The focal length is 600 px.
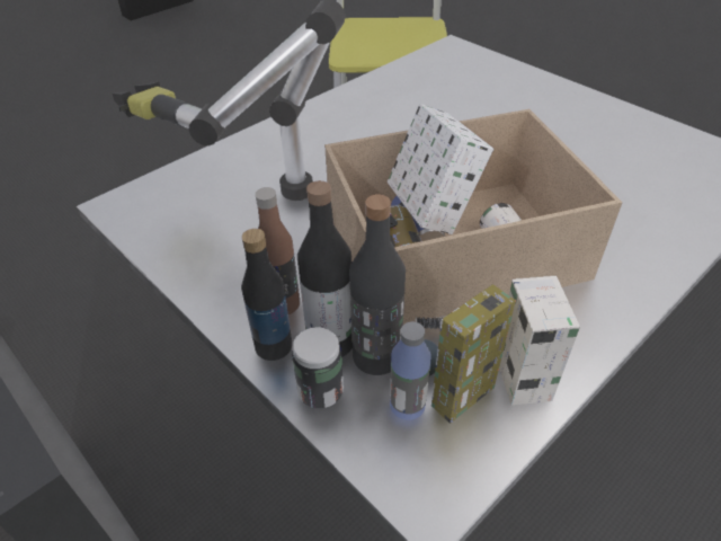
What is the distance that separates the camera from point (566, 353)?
2.583 ft

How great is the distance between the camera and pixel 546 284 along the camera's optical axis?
2.636 ft

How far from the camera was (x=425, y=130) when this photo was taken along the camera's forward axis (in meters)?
1.006

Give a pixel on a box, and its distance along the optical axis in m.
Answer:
(438, 168), 0.939 m

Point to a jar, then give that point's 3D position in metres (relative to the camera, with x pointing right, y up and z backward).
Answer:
(318, 367), at (-0.056, -0.130, -0.797)

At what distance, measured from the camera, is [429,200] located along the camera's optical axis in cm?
94.6

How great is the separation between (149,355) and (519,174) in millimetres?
1193

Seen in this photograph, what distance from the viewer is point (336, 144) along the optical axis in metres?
1.052

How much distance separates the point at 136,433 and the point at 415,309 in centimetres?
100.3

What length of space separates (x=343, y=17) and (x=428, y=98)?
1.863 feet

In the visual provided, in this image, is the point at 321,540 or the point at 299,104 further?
the point at 321,540

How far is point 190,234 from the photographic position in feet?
3.756

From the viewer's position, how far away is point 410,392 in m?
0.803

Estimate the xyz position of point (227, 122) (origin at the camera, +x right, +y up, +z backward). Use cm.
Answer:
(-22.6, 25.1, -101.2)

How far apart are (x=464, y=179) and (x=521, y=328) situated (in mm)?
263

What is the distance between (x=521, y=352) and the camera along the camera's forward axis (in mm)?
800

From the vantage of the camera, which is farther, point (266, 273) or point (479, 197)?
point (479, 197)

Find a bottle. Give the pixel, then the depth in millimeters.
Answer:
(265, 300), 833 millimeters

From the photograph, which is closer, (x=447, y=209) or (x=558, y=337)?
(x=558, y=337)

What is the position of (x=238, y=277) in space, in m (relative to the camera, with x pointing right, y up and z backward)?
(-0.217, -0.013, -1.060)
